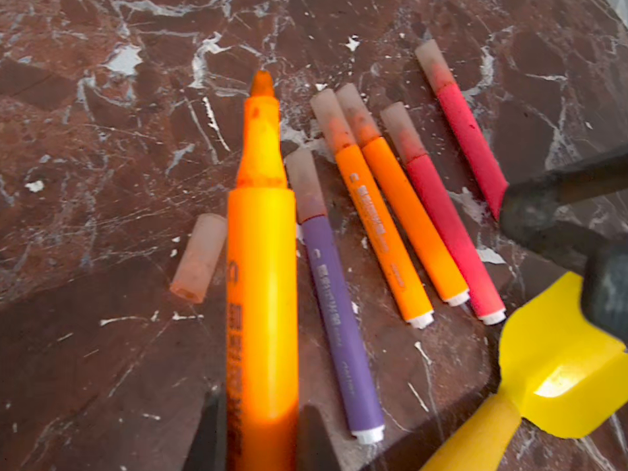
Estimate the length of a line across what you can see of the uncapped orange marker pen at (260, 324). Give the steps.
Physical size ≈ 1.4 cm
Opposite edges: (226, 324), (297, 324)
Size in pixels = 297 - 226 = 71 px
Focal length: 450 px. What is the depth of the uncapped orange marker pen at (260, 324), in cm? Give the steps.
Depth = focal length * physical size / size in pixels = 450 * 1.4 / 71 = 8.9 cm
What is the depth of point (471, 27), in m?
0.378
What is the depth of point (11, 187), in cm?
18.9
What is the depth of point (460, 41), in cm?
36.3
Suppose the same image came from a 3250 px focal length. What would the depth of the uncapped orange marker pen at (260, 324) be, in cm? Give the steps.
Depth = focal length * physical size / size in pixels = 3250 * 1.4 / 71 = 64.1 cm
